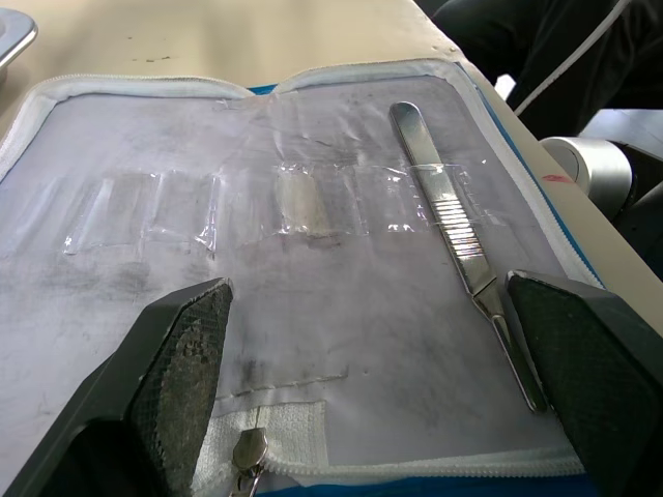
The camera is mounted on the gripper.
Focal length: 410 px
camera depth of the slim steel handle at pixel 453,221	11.7cm.
the spot at 51,337 depth estimate	9.2cm.
range to the spot at 33,428	7.9cm.
the spot at 503,211 z distance from camera	11.9cm.
